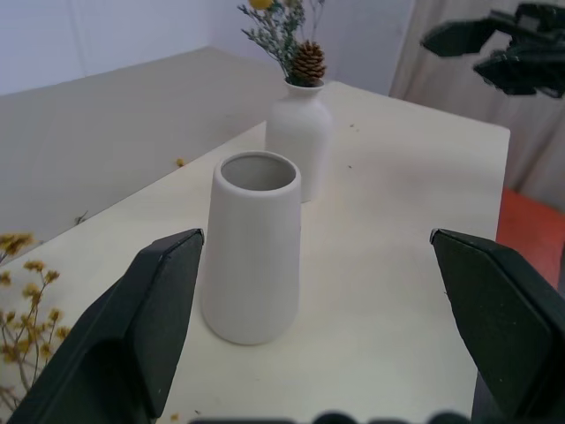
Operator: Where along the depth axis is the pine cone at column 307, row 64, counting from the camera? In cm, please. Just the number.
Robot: 35.4
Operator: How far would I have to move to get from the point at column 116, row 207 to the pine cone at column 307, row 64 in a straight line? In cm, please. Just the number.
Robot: 26.2
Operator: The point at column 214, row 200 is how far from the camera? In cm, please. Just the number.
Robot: 22.2
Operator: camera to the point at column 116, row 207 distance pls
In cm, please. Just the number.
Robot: 39.3
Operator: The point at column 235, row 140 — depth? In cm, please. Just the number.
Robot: 54.0
